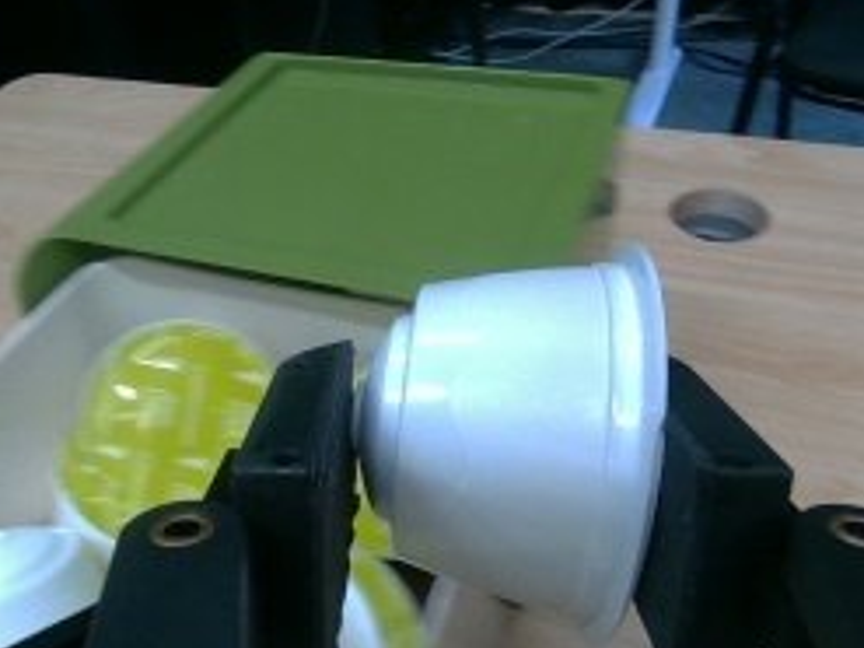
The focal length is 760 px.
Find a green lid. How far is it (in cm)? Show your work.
Pixel: (369, 176)
Edge pixels: (108, 182), (604, 173)
Size in pixels = sqrt((604 - 108)^2 + (182 - 173)^2) = 496 px
Physical size ≈ 14.3 cm
Distance = focal length * physical size / size in pixels = 760 * 14.3 / 496 = 21.9 cm
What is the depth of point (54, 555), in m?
0.180
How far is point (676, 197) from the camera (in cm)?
41.3
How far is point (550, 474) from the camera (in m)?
0.079
